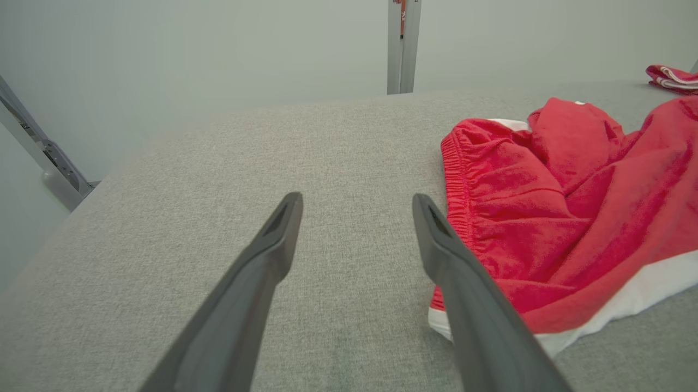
How far is the spot at column 456, row 92 from me, looking through this camera?
Depth: 16.4 inches.
Find the depth of the spot at column 316, row 30.
Somewhere near 25.1 inches.
is the spot at column 130, row 319 more distant from the lens than the spot at column 434, row 215
Yes.
Quick one: depth of the spot at column 447, row 68?
28.5 inches or so.
